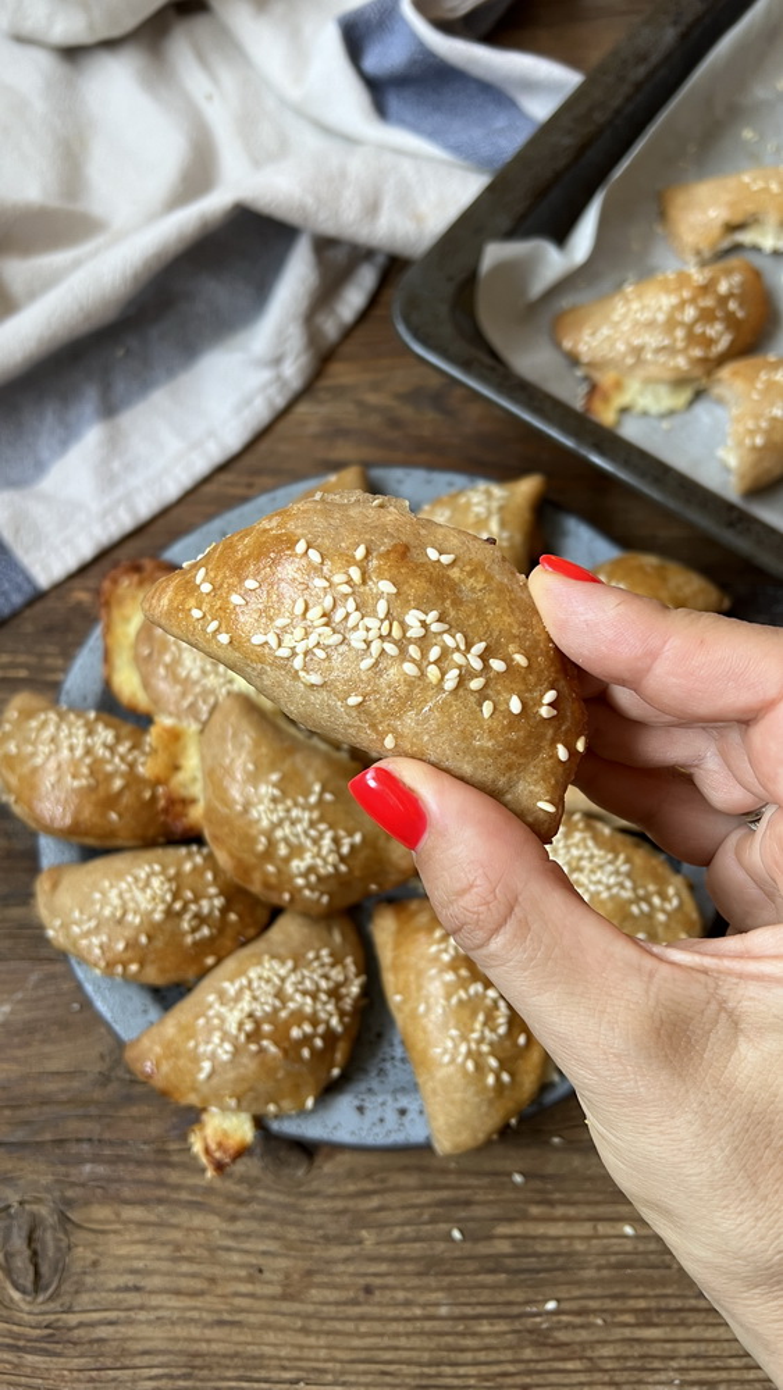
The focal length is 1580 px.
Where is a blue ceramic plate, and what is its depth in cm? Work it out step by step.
Pixel: (378, 1041)
Edges: (301, 1136), (373, 469)
Size in pixels = √((373 - 301)² + (1136 - 469)²) = 671 px
Actual size ≈ 21.9 cm
Distance = focal length × actual size / size in pixels = 1580 × 21.9 / 671 = 51.6 cm
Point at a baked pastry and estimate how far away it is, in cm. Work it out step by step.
Pixel: (391, 642)
Edges: (203, 555), (583, 742)
Size in pixels = √((583 - 203)² + (742 - 555)²) = 424 px
Actual size ≈ 9.9 cm
Distance = focal length × actual size / size in pixels = 1580 × 9.9 / 424 = 36.9 cm
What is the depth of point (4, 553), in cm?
57.0
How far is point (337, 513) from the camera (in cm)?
37.3
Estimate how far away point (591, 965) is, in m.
0.34
